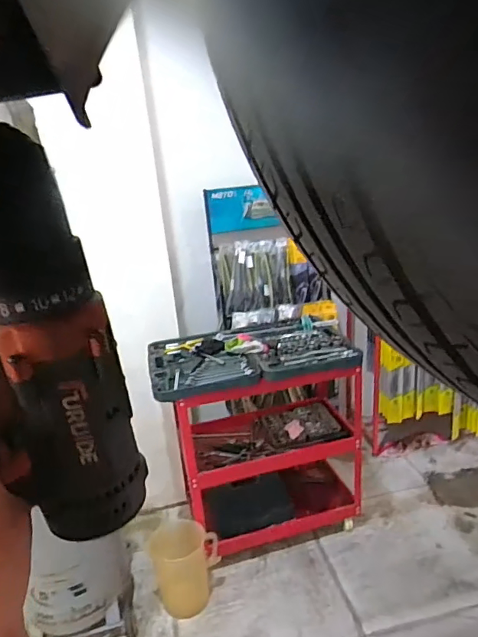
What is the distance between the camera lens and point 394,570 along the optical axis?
186.6 cm

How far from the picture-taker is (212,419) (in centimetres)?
209.7

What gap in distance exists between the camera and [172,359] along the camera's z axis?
1.76 m

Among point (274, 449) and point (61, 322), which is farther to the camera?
point (274, 449)

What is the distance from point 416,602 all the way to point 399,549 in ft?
0.67

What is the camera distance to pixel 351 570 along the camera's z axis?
72.21 inches

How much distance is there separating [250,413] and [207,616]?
30.65 inches

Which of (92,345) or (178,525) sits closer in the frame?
(92,345)

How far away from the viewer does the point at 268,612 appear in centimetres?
167.1

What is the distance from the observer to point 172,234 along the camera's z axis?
89.51 inches

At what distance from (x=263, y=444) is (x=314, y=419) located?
254 mm

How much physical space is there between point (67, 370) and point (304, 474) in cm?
196.7

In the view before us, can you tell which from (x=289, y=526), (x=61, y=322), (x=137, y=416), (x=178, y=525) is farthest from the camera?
(x=137, y=416)

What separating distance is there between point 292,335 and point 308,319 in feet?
0.46

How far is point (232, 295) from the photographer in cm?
219.5

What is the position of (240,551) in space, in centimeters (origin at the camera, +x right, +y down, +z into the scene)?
(0.4, 89.8, 183.3)

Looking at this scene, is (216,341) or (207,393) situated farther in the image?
(216,341)

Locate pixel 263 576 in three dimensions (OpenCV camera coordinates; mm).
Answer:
(94, 975, 1800)

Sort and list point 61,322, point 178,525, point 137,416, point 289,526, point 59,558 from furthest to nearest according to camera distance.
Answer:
point 137,416, point 289,526, point 178,525, point 59,558, point 61,322

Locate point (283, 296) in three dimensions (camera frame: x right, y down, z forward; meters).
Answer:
(0.205, -0.102, 2.220)

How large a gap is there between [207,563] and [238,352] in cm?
76.4

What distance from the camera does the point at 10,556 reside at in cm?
19.6

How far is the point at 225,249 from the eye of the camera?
2.16m
